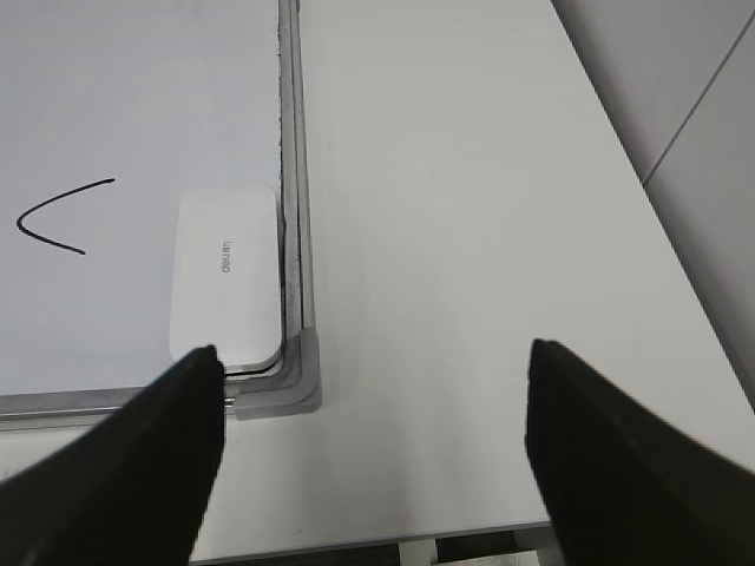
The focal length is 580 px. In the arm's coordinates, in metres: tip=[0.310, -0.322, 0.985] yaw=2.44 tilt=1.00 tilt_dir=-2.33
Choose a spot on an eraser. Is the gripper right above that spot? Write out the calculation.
Eraser: pixel (225, 276)
Going straight down, the gripper lands at: (332, 531)
Error right in the picture ≈ -0.066 m
Error up in the picture ≈ 0.131 m
Picture right, in the arm's axes = (cos(yaw), sin(yaw)) = (cos(2.44), sin(2.44)) = (-0.764, 0.645)
Picture up, in the arm's axes = (-sin(yaw), cos(yaw)) = (-0.645, -0.764)
Move = error right * picture right + error up * picture up = -0.066 * (-0.764, 0.645) + 0.131 * (-0.645, -0.764) = (-0.034, -0.143) m
New position = tip + move = (0.310, -0.322) + (-0.034, -0.143) = (0.276, -0.465) m
Length of the move = sqrt((-0.034)^2 + (-0.143)^2) = 0.147 m
Lined up (within 0.02 m)? 0.147 >= 0.02, so no
